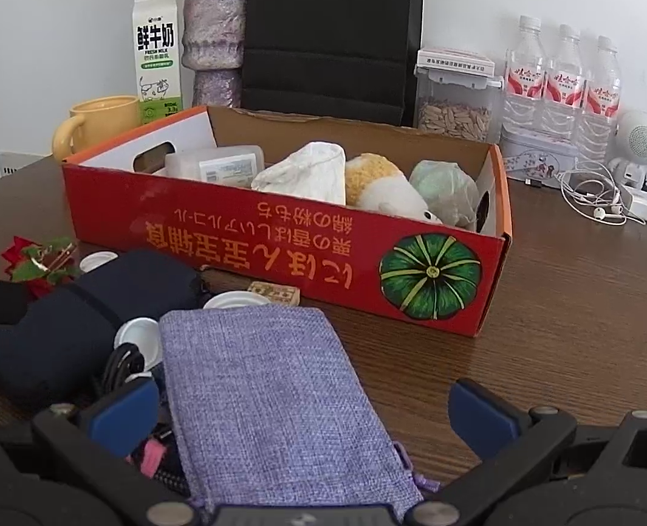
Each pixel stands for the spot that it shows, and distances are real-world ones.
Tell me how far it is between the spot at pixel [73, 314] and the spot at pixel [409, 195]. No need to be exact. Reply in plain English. Going straight from the spot at pixel [73, 314] to the spot at pixel [409, 195] covers 0.24 m.
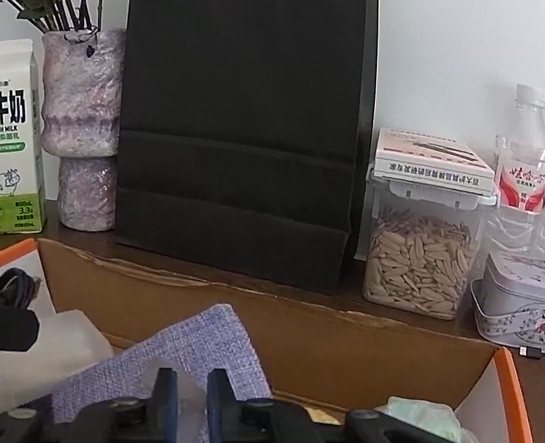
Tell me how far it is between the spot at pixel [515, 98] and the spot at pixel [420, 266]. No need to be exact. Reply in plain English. Going straight from the spot at pixel [515, 98] to the spot at pixel [420, 266] covers 0.21 m.
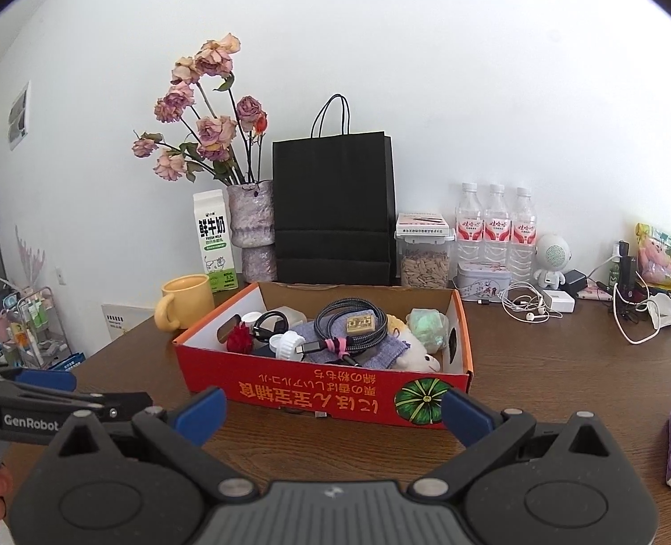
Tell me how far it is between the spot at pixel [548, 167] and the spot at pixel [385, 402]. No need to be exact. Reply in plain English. Going straight from the spot at pixel [548, 167] to the spot at pixel [385, 402] covers 0.64 m.
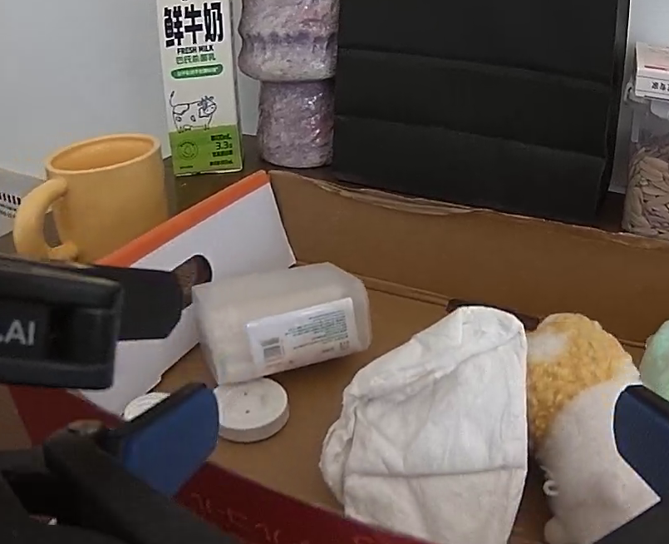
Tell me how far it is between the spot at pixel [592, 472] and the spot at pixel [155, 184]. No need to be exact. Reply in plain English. Going straight from the spot at pixel [592, 472] to the spot at pixel [155, 184] covers 0.37 m.
